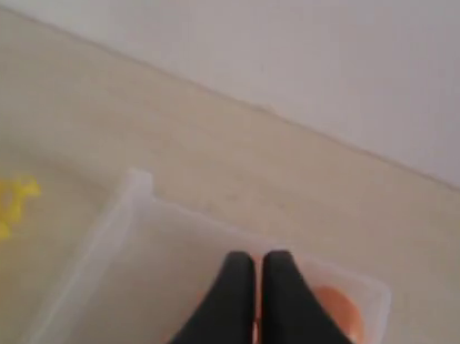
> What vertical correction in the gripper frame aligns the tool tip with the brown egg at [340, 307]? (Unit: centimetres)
Go 20.6 centimetres down.
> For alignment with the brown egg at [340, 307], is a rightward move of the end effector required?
Yes.
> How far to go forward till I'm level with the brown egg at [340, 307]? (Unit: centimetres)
About 26.6 centimetres, forward only.
